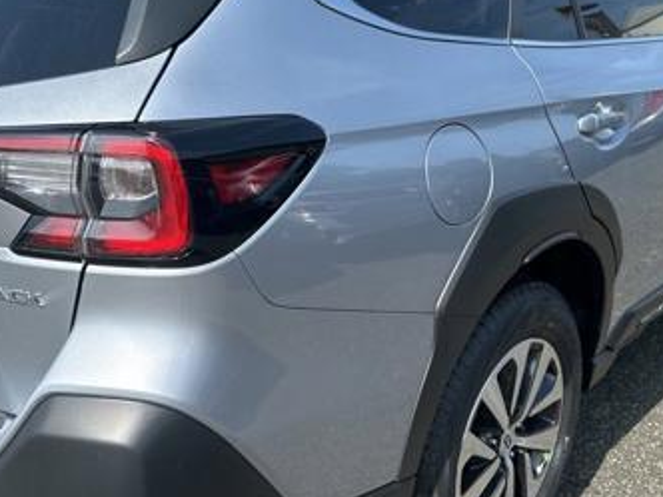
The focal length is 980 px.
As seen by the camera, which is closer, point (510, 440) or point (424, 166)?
point (424, 166)

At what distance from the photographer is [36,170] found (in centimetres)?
156

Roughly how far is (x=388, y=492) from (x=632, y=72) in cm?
136

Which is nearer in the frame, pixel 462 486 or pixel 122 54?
pixel 122 54

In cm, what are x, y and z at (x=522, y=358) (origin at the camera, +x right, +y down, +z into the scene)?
(46, 26, 237)

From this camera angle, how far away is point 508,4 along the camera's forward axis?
2.32 metres

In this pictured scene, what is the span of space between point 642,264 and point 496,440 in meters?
0.85

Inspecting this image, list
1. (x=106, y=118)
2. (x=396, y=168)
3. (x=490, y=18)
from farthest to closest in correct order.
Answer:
1. (x=490, y=18)
2. (x=396, y=168)
3. (x=106, y=118)

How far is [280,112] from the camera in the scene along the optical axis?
1652 millimetres

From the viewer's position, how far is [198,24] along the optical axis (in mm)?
1631

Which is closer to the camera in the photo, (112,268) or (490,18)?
(112,268)

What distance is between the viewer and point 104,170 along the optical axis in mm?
1536

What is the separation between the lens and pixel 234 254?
1.57 metres

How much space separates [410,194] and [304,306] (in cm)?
32

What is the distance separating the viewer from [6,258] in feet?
5.25

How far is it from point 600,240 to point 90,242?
1.44 meters

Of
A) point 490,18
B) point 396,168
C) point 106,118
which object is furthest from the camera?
point 490,18

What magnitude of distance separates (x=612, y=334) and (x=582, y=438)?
0.55 meters

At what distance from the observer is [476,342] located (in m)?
2.15

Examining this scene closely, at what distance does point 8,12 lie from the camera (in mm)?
1774

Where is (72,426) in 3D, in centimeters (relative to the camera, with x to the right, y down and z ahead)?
(-42, 29, 154)

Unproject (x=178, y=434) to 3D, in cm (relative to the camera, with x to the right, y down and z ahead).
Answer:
(-24, 30, 154)

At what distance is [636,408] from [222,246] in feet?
7.58
